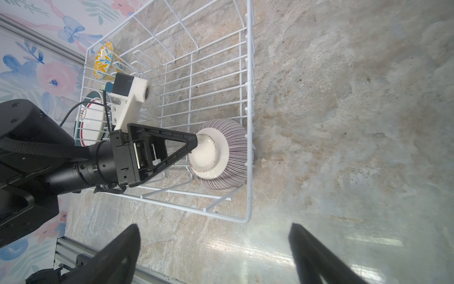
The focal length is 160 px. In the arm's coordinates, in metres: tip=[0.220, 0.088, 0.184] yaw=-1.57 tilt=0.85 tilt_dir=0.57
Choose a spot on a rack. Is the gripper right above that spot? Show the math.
Rack: at (191, 52)
Going straight down, the gripper lands at: (272, 200)
Gap right in the picture: about -0.158 m
Gap up in the picture: about 0.303 m
Picture right, in the arm's axes = (cos(yaw), sin(yaw)) = (cos(-1.57), sin(-1.57)) = (0.001, -1.000)
Picture up, in the arm's axes = (-sin(yaw), cos(yaw)) = (1.000, 0.001)
Move = gap right * picture right + gap up * picture up = -0.158 * (0.001, -1.000) + 0.303 * (1.000, 0.001) = (0.303, 0.158) m
New position = tip + move = (0.220, 0.088) + (0.303, 0.158) = (0.523, 0.246) m
Distance to move = sqrt(0.303^2 + 0.158^2) = 0.342 m
Lined up (within 0.02 m)? 0.342 >= 0.02, so no
